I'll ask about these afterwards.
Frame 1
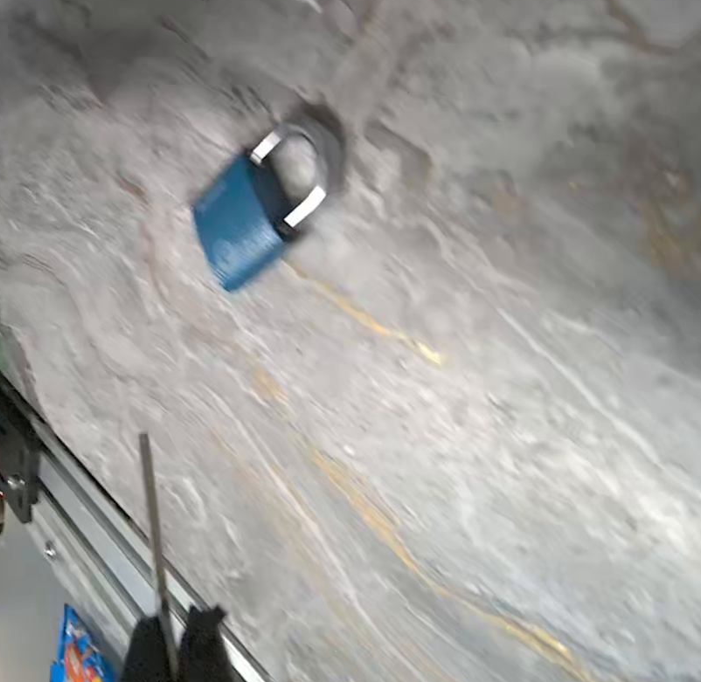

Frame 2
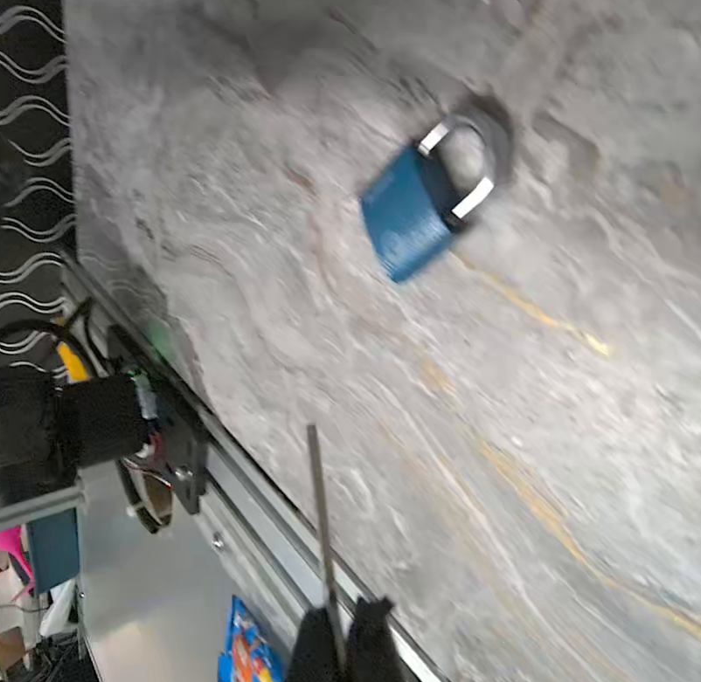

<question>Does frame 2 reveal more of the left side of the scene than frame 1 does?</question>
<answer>yes</answer>
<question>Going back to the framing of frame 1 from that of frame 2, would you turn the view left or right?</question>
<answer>right</answer>
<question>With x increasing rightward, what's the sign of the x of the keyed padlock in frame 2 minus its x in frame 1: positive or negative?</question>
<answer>positive</answer>
